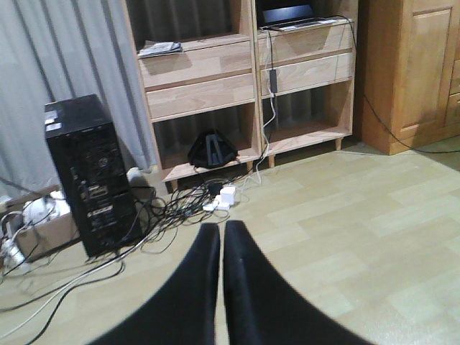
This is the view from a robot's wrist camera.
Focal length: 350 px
Depth estimate for the black computer tower, please. Reply in plain English.
I'd estimate 1.43 metres.
Can u tell how long the black computer tower is
Reply in plain English.
Roughly 0.77 metres at its longest.
Give me the range from the camera to the shelf. Reply in plain English.
Roughly 1.75 metres.
Distance between the laptop and the shelf please
Reply in plain English.
0.66 metres
